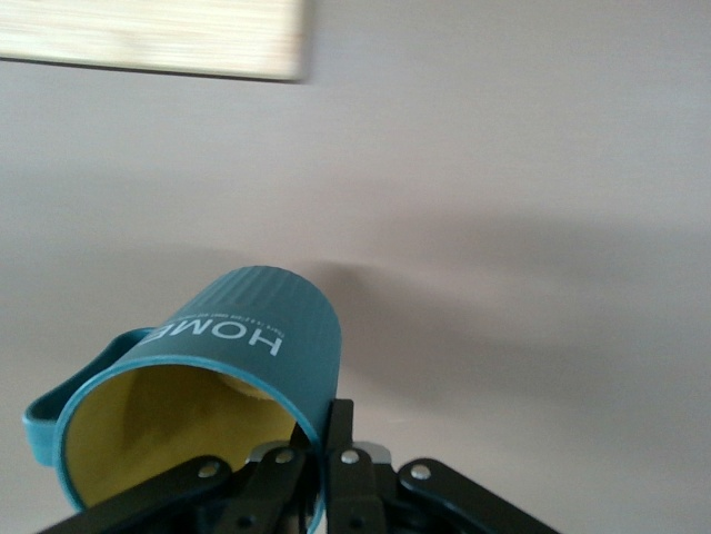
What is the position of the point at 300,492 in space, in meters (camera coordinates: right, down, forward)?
(-0.015, 0.059, 0.112)

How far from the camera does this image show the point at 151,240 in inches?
11.52

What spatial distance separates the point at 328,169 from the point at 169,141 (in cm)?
10.4

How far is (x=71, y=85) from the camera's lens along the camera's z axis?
0.27 m

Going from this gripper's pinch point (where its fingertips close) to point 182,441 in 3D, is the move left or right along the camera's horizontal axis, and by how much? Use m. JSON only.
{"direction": "left", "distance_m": 0.058}

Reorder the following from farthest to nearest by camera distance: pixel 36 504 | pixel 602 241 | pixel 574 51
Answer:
1. pixel 36 504
2. pixel 602 241
3. pixel 574 51

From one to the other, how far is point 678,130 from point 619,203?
47 mm

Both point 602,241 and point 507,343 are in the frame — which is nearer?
point 602,241

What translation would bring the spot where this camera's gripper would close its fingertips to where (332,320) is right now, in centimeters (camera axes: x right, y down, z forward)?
(0.0, -3.8, 1.6)

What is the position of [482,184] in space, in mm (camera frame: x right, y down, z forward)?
(74, -50, 256)

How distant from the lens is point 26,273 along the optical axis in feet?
1.02

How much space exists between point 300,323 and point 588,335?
209mm

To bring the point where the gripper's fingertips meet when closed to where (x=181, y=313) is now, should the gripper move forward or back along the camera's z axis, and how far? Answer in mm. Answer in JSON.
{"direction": "back", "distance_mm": 19}

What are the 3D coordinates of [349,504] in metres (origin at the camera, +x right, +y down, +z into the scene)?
(-0.002, 0.050, 0.091)

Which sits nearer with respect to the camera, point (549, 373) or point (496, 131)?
point (496, 131)

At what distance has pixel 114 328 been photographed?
31.5 cm

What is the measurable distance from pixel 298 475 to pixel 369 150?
0.20 metres

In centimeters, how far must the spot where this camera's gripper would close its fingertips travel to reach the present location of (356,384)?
14.2

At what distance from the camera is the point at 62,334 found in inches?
12.69

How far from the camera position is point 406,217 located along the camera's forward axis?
267 mm

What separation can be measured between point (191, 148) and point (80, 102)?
0.08 m

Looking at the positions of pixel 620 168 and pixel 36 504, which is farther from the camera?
pixel 36 504

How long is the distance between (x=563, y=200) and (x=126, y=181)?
27.8cm

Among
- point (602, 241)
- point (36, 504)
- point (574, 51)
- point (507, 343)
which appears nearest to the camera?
point (574, 51)

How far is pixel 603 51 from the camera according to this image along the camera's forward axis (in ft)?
0.76

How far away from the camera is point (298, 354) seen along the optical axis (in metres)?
0.14

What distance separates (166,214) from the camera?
28.6cm
